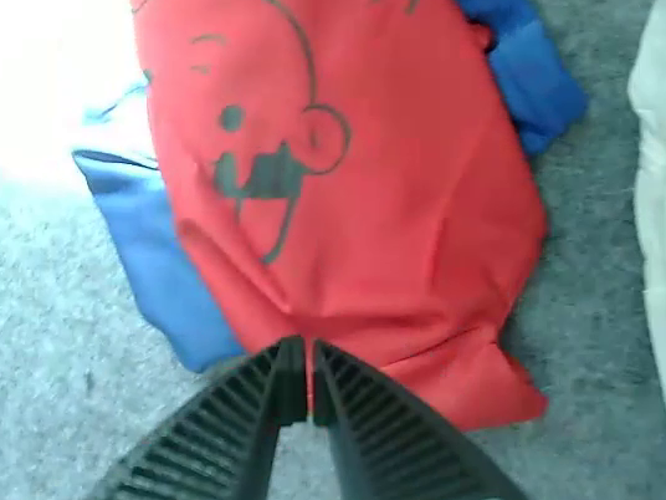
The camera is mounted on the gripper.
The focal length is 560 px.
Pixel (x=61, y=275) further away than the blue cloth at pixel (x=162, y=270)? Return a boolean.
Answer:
true
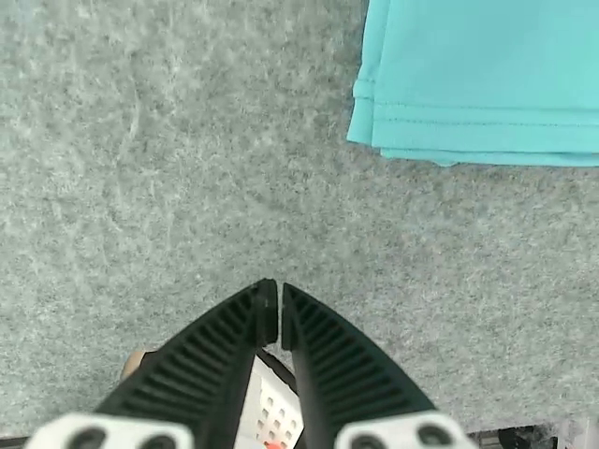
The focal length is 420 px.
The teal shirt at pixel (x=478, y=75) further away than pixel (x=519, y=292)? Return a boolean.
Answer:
false
